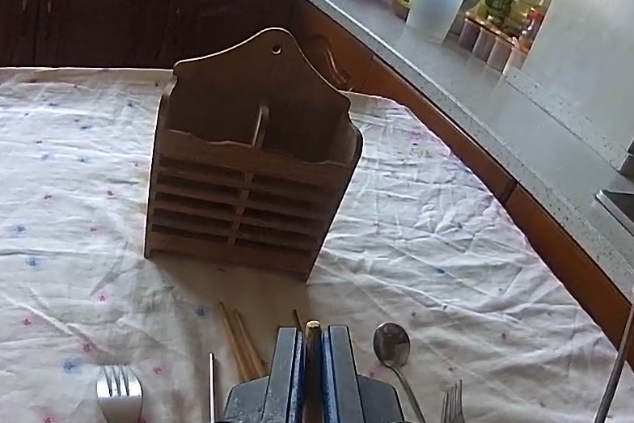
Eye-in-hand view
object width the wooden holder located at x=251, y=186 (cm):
14.5
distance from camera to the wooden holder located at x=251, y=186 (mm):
363
